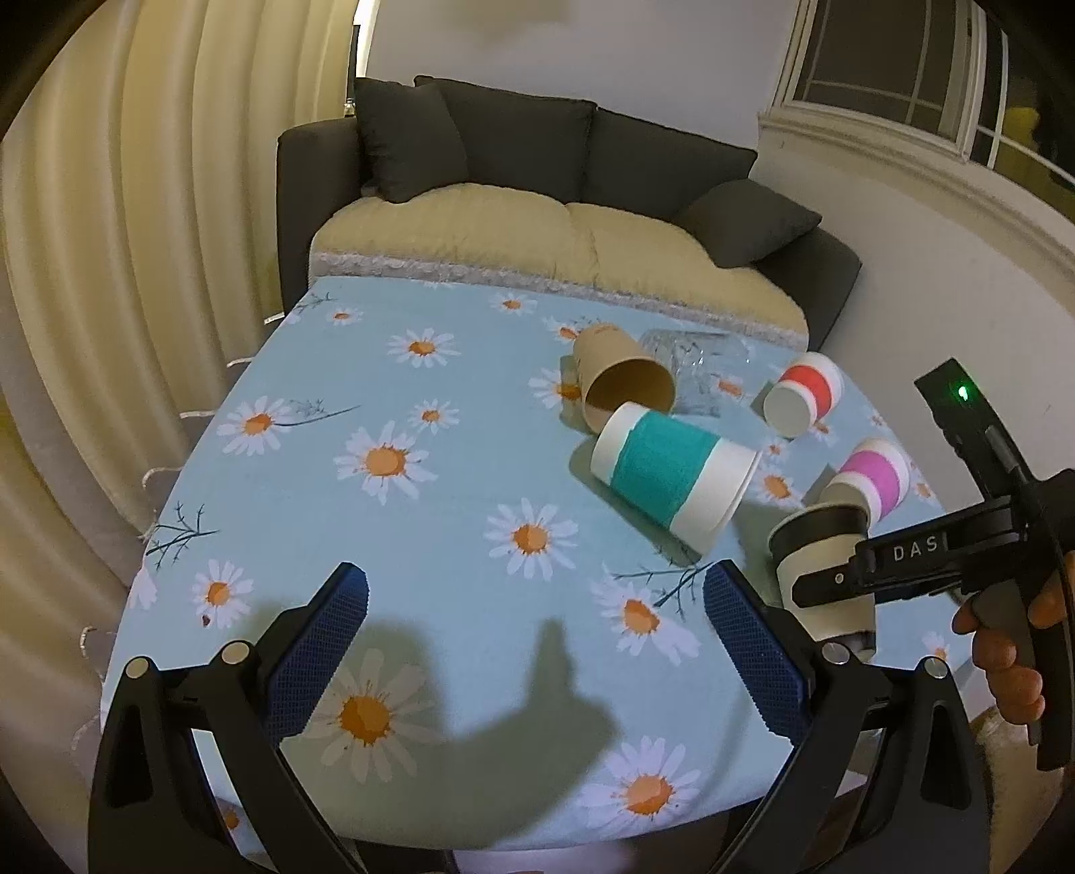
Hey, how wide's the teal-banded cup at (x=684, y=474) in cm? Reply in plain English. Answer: 5.9 cm or so.
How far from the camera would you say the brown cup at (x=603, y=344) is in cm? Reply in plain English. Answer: Maybe 30.0 cm.
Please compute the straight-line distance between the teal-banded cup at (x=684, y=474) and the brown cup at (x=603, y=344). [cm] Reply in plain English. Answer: Around 12.8 cm, point to point.
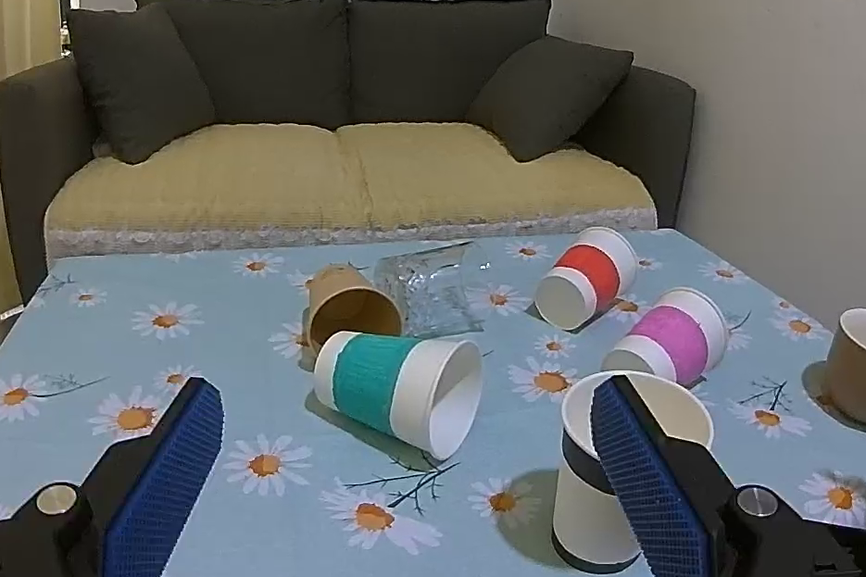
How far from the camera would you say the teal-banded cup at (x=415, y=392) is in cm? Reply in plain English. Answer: Maybe 31.6 cm.
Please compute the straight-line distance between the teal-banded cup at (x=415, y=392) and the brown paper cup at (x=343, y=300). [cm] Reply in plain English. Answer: Around 11.9 cm, point to point.
